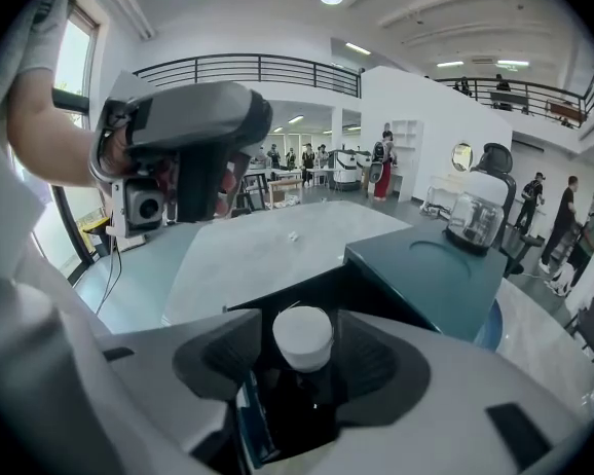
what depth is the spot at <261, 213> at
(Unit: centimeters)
58.6 centimeters.
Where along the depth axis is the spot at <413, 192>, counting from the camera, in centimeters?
308.5 centimeters.
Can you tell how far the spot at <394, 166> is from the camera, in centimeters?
309.6 centimeters.
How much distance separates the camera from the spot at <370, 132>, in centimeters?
353.4 centimeters.
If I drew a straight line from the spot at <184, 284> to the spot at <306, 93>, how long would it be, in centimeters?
468.4 centimeters.
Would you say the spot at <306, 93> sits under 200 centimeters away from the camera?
No.
